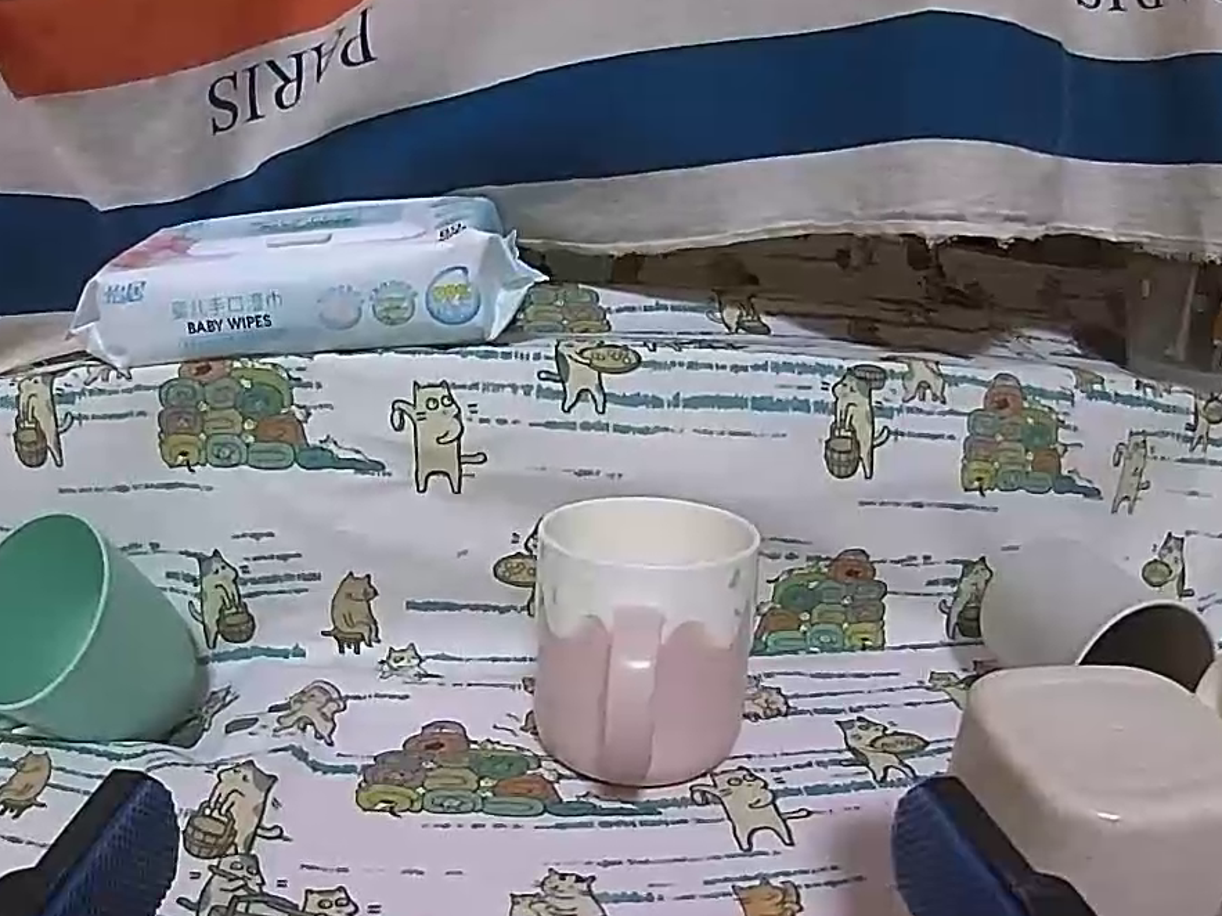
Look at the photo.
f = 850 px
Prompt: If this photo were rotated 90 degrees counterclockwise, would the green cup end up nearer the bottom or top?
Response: bottom

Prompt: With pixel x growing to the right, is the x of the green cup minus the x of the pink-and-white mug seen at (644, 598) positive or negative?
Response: negative

